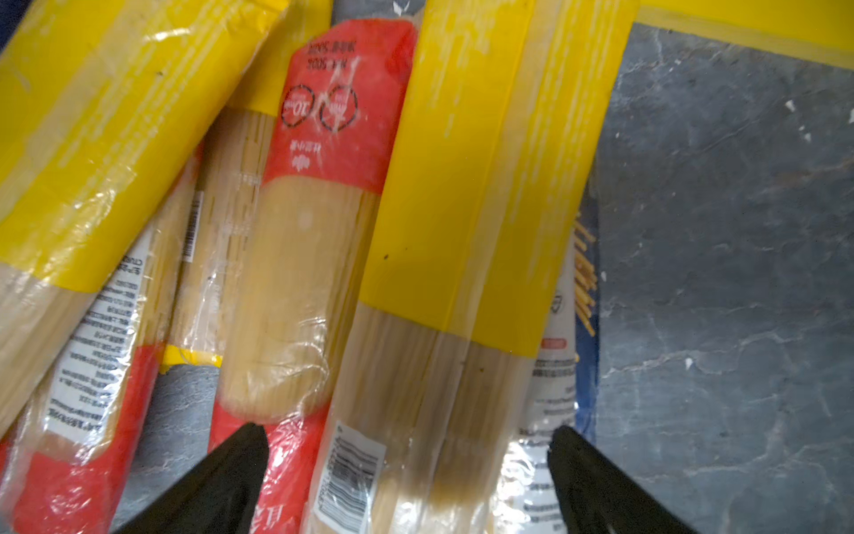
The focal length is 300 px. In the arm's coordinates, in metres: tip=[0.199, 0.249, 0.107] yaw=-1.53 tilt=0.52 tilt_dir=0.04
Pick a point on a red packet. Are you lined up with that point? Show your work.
Red packet: at (323, 139)
Spot straight below the gripper: (406, 404)
Offset right in the picture ≈ -0.039 m
Offset up in the picture ≈ 0.109 m
Picture right, in the arm's axes = (cos(yaw), sin(yaw)) = (cos(-1.53), sin(-1.53)) = (0.041, -0.999)
Picture up, in the arm's axes = (-sin(yaw), cos(yaw)) = (0.999, 0.041)
Move = offset right * picture right + offset up * picture up = -0.039 * (0.041, -0.999) + 0.109 * (0.999, 0.041) = (0.107, 0.043) m
New position = tip + move = (0.199, 0.249) + (0.107, 0.043) = (0.306, 0.292) m
Length of the move = sqrt(0.107^2 + 0.043^2) = 0.115 m
Lined up (within 0.02 m)? 0.115 >= 0.02, so no
